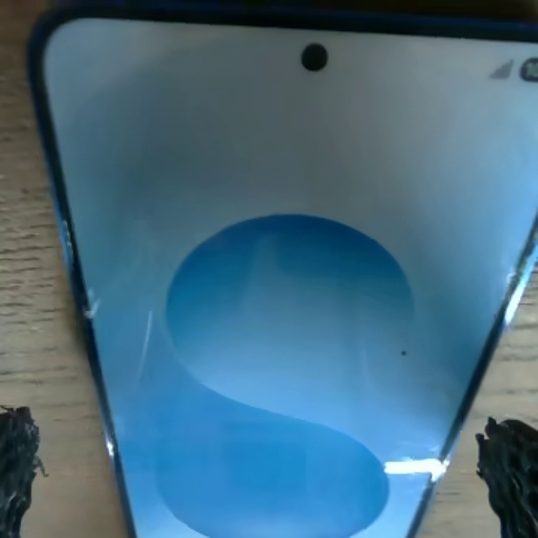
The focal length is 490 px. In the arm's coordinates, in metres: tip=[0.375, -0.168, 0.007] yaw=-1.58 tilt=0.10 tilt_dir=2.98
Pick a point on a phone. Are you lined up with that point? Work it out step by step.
Phone: at (299, 299)
Where the gripper would land: (265, 416)
Gap right in the image ≈ 0.006 m
Gap up in the image ≈ 0.030 m
Image right, in the arm's axes = (cos(yaw), sin(yaw)) = (cos(-1.58), sin(-1.58)) = (-0.009, -1.000)
Image up, in the arm's axes = (-sin(yaw), cos(yaw)) = (1.000, -0.009)
Move = gap right * image right + gap up * image up = 0.006 * (-0.009, -1.000) + 0.030 * (1.000, -0.009) = (0.030, -0.006) m
New position = tip + move = (0.375, -0.168) + (0.030, -0.006) = (0.405, -0.174) m
Distance to move = sqrt(0.030^2 + (-0.006)^2) = 0.031 m
Lined up (within 0.02 m)? 0.031 >= 0.02, so no
